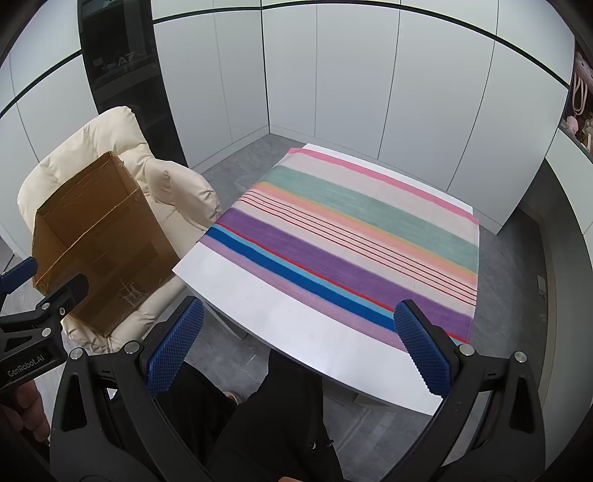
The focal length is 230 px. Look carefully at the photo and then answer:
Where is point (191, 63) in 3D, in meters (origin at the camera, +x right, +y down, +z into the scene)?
(-0.573, -0.918, 0.881)

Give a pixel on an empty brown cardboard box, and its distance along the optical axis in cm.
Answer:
[100,237], 26.2 cm

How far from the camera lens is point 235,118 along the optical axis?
1.367 metres

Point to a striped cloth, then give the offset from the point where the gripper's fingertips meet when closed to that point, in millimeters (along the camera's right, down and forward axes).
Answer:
(356, 237), offset (117, -28, 317)

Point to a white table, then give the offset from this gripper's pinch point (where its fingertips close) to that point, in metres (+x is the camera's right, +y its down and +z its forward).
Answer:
(267, 297), offset (-0.050, 0.069, 0.240)

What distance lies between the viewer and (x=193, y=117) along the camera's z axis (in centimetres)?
111.0

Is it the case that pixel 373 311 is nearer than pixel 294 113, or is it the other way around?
pixel 373 311

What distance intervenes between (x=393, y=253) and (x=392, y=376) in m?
0.234

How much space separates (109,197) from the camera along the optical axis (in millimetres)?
469

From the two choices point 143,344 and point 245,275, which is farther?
point 245,275

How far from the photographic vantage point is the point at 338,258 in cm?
41.7

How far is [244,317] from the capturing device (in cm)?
34.6

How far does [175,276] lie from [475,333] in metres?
1.114

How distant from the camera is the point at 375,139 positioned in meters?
1.219

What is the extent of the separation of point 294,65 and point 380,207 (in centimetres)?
121.9

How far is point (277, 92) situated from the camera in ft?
4.591

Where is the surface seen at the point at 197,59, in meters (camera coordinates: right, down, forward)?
(-0.544, -0.957, 0.891)

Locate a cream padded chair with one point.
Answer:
[85, 148]

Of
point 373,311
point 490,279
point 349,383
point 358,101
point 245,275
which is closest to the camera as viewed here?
point 349,383

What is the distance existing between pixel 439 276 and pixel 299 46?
141.2 cm

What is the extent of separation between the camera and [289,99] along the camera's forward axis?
4.541ft
